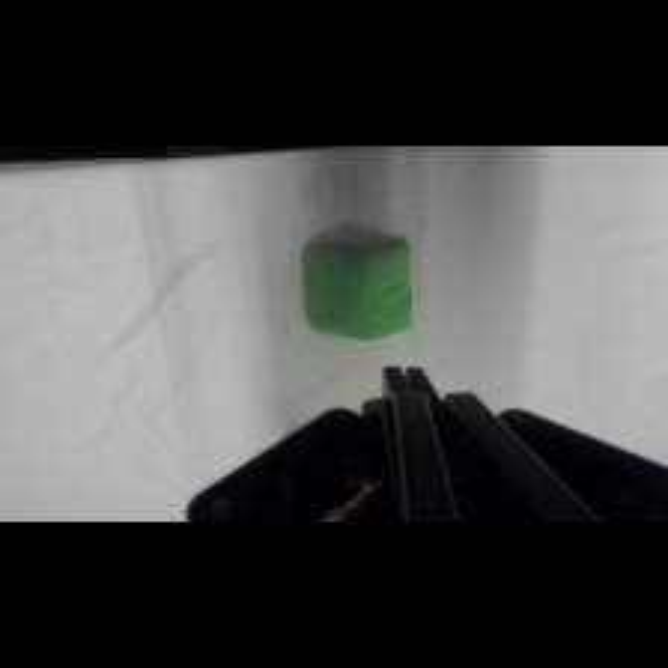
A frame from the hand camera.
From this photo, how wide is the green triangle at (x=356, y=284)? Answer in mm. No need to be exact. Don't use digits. ninety-nine millimetres
